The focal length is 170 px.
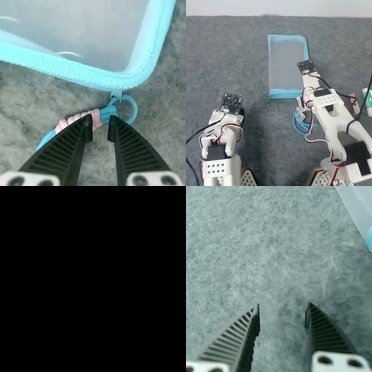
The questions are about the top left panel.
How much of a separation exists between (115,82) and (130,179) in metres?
0.05

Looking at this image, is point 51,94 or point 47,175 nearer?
point 47,175

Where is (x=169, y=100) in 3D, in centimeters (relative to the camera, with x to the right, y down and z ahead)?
(5.9, 0.5, 12.9)

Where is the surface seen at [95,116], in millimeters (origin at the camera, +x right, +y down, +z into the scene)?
(2, 17, 131)

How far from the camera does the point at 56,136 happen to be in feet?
0.34

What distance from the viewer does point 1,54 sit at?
0.323ft

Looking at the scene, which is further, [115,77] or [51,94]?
[51,94]

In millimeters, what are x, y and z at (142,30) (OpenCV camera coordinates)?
(34, -43, 117)

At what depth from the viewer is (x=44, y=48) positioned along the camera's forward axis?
0.431 feet

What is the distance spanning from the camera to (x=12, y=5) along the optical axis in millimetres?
130

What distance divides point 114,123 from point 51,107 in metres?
0.05

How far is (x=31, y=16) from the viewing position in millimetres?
130

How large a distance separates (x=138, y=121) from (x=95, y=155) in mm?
44

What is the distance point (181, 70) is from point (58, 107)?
0.10 m

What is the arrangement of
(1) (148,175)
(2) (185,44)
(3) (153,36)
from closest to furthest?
1. (1) (148,175)
2. (3) (153,36)
3. (2) (185,44)

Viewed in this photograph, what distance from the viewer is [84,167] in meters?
0.14

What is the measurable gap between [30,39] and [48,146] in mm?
78

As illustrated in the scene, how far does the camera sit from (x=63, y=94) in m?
0.14

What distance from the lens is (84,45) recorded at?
0.423ft

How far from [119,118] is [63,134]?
0.135 ft

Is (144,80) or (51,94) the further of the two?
(51,94)

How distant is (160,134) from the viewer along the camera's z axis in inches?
5.23

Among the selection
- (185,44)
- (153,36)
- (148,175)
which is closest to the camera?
(148,175)
